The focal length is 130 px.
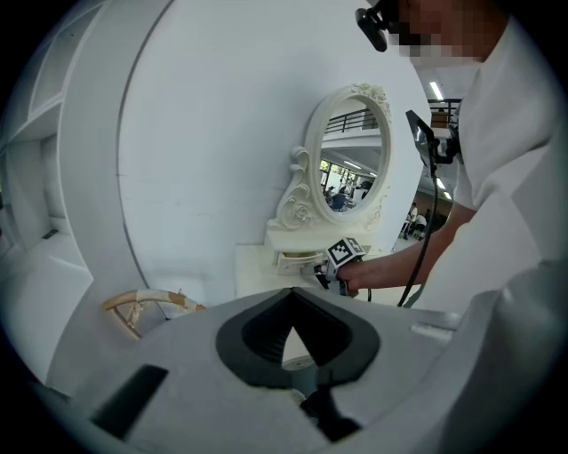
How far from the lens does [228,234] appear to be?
547 millimetres

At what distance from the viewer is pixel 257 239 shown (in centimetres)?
59.3

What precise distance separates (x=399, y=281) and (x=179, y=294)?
0.650 metres

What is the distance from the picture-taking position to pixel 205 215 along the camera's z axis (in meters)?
0.488

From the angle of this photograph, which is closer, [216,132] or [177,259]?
[216,132]

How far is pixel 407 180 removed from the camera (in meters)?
0.758

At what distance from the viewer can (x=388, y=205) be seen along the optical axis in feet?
2.490

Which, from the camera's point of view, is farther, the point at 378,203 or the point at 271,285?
the point at 378,203

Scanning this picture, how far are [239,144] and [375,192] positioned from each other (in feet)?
2.437

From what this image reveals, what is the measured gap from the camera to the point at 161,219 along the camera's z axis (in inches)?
17.04

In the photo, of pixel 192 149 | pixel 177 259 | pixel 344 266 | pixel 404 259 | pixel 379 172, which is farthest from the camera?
pixel 379 172

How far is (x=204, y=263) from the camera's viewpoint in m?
0.567

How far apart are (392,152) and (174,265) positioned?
1.281 m

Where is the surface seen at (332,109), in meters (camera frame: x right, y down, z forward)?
(0.185, -0.448, 0.395)

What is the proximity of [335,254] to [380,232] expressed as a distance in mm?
763

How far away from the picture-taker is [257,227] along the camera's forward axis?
0.573 meters

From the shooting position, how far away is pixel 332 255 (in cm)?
34.6

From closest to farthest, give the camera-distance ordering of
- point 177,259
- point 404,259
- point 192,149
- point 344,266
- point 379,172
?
1. point 404,259
2. point 344,266
3. point 192,149
4. point 177,259
5. point 379,172

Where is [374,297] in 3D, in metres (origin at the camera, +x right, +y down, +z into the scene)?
(0.352, 0.276, 0.429)

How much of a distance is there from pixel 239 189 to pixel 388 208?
925mm

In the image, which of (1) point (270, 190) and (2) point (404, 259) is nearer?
(2) point (404, 259)

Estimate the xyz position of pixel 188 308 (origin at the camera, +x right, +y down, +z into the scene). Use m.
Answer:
(-0.319, 0.273, 0.351)

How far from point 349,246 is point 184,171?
1.937ft
